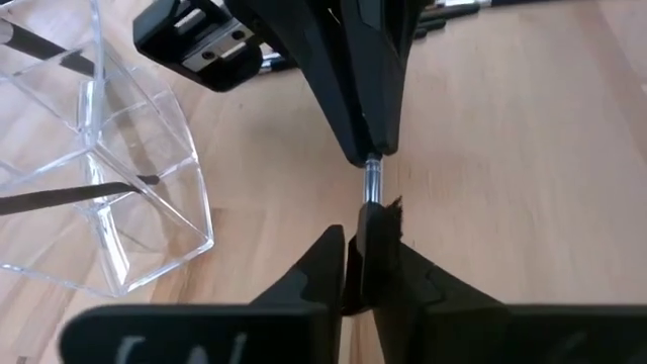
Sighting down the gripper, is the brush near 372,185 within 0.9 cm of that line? No
